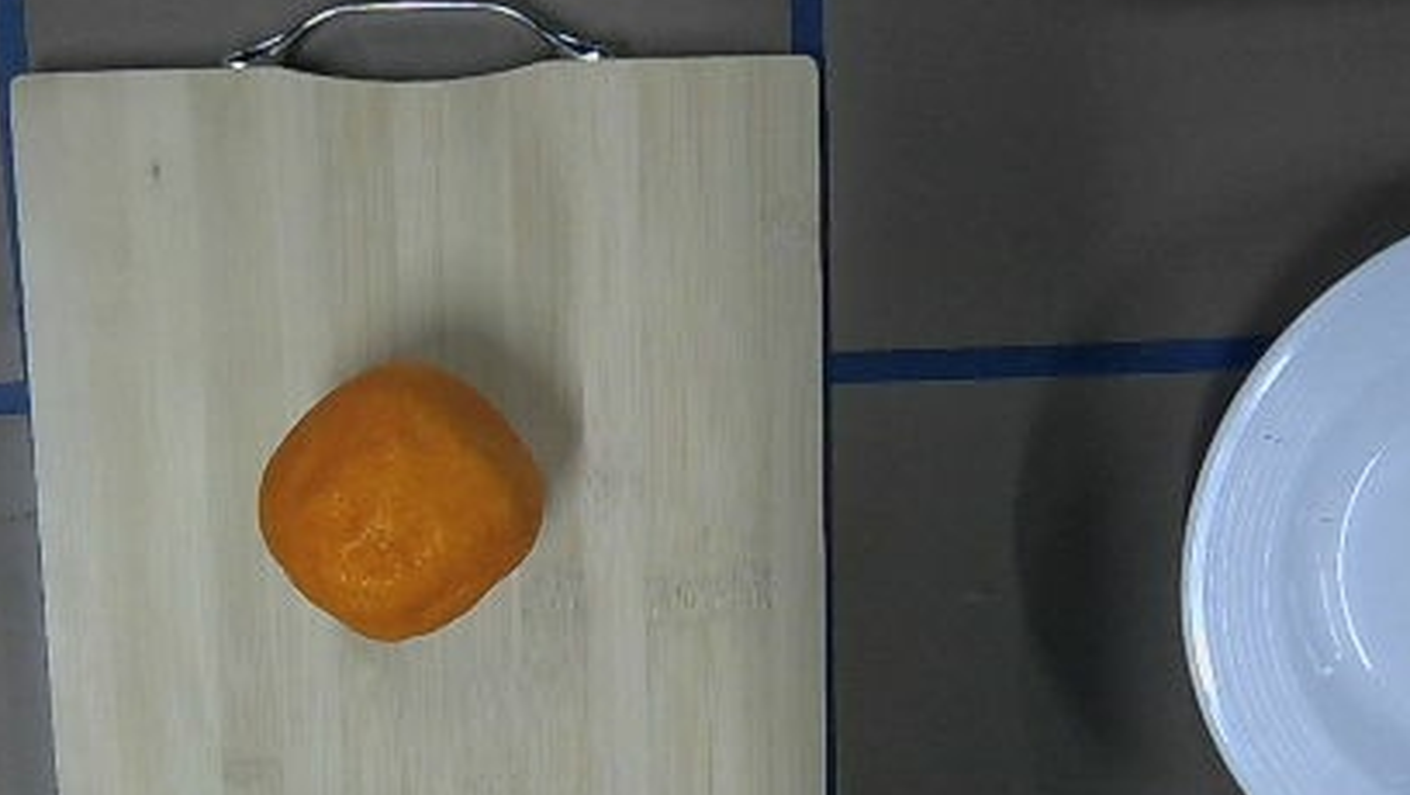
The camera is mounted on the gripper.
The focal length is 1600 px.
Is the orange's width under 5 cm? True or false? false
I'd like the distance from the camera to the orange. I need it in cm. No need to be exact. 42 cm
